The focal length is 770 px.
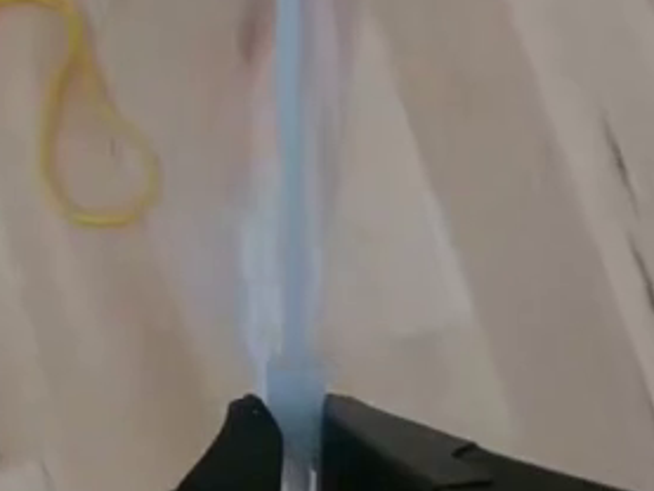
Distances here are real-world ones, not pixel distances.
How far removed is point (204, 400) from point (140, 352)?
25 mm

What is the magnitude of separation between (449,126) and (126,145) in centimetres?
10.2

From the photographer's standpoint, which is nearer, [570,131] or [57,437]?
[57,437]

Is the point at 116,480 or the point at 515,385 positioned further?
the point at 515,385

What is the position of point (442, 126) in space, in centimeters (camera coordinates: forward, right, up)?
(25.1, 3.5, 3.7)

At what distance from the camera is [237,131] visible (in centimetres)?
24.2

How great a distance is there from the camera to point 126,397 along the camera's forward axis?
228mm

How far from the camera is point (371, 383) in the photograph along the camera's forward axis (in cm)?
23.9

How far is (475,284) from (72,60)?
0.14 m

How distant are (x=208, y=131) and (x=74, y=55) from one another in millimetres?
49

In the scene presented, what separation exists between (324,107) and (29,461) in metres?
0.14

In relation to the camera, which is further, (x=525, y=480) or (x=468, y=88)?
(x=468, y=88)

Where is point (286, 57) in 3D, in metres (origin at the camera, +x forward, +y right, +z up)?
(0.247, -0.014, 0.059)

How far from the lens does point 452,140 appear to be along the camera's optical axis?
25.1cm

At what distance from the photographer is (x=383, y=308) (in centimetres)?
24.2

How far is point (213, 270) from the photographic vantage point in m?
0.24

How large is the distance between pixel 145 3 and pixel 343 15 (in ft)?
0.21

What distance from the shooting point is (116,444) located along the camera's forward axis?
0.23 m

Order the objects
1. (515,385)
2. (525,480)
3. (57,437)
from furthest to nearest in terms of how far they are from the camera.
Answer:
1. (515,385)
2. (57,437)
3. (525,480)

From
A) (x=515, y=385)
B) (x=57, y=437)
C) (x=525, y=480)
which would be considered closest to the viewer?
(x=525, y=480)

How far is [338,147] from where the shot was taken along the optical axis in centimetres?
24.6

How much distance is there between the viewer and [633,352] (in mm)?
251

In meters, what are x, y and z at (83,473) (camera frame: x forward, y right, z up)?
(0.223, -0.075, -0.070)
